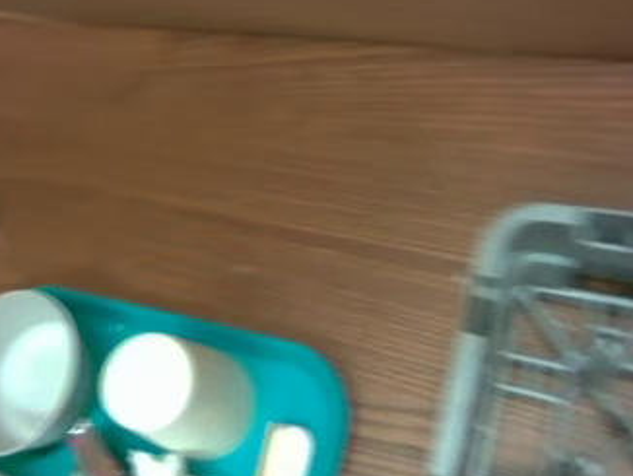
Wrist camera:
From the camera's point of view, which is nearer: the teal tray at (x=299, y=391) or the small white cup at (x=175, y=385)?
The small white cup is nearer.
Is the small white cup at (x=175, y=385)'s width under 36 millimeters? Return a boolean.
False
